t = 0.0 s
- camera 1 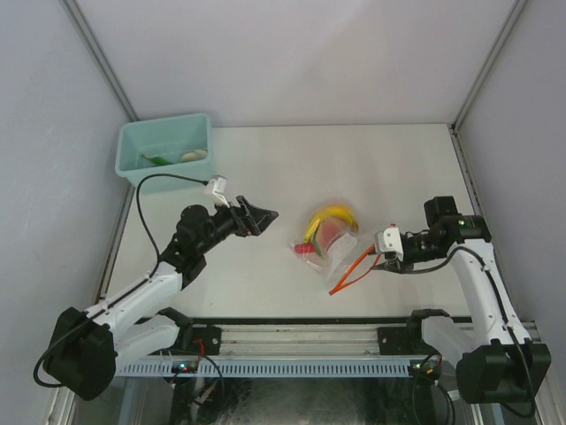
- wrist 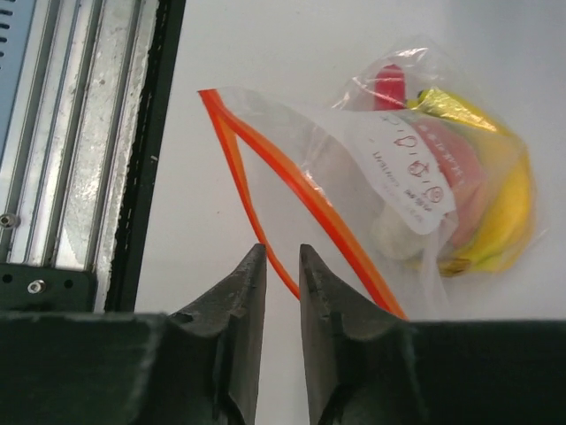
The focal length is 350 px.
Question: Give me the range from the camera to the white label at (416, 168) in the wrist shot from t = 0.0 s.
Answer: 20.3 cm

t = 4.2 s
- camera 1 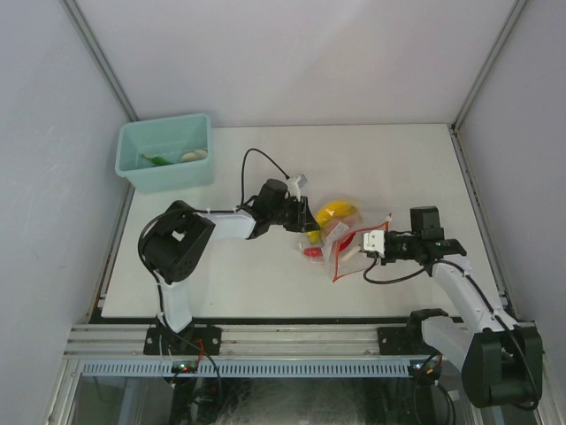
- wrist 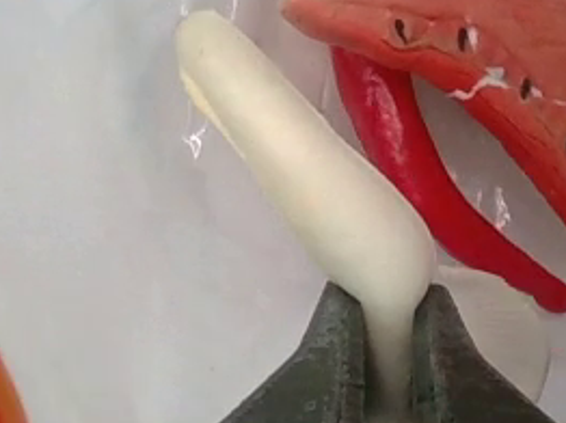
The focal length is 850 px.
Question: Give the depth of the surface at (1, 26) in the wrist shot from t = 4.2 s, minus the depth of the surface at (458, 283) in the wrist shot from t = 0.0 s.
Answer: -11.4 cm

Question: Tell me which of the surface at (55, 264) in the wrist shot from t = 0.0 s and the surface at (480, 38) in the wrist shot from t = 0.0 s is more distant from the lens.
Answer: the surface at (480, 38) in the wrist shot from t = 0.0 s

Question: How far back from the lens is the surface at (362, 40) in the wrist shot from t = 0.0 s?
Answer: 33.9 cm

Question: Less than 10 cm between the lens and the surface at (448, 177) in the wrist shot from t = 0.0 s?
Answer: no

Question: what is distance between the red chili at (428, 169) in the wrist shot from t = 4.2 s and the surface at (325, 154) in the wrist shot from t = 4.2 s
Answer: 8.8 cm

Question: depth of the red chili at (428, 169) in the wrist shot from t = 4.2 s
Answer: 22.0 cm

